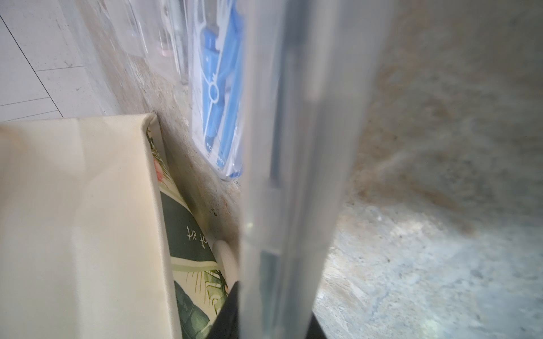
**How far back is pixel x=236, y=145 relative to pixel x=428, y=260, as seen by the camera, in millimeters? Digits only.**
34

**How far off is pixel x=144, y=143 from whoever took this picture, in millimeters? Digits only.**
189

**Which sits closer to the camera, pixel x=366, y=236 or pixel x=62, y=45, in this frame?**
pixel x=366, y=236

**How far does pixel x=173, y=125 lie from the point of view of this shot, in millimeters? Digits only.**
201

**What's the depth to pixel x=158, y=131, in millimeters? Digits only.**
229

